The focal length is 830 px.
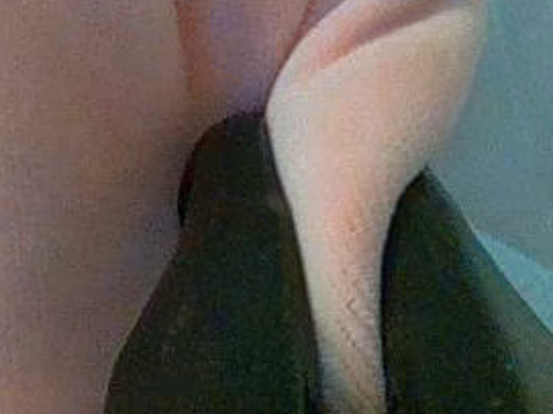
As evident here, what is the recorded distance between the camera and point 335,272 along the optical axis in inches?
2.64

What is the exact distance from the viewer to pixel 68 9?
0.246 ft

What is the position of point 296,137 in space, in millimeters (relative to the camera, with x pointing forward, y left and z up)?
(77, -2, 7)

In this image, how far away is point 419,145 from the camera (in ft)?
0.252

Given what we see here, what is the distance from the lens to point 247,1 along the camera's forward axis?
86 millimetres

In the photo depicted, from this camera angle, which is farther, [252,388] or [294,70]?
[294,70]

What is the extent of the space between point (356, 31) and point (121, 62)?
2.4cm

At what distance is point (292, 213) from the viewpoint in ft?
0.237

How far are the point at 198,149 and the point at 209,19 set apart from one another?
0.58 inches

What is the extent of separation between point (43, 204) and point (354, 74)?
3.3 cm

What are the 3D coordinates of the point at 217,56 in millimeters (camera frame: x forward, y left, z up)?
(88, 6, 16)

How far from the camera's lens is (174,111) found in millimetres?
87

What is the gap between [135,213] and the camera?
8.4 centimetres

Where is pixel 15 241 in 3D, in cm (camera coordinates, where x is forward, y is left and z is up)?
(7.8, 2.5, -0.3)

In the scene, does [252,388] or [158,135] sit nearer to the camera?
[252,388]

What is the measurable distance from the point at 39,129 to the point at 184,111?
16mm

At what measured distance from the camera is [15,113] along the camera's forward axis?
3.04 inches

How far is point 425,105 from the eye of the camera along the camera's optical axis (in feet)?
0.259
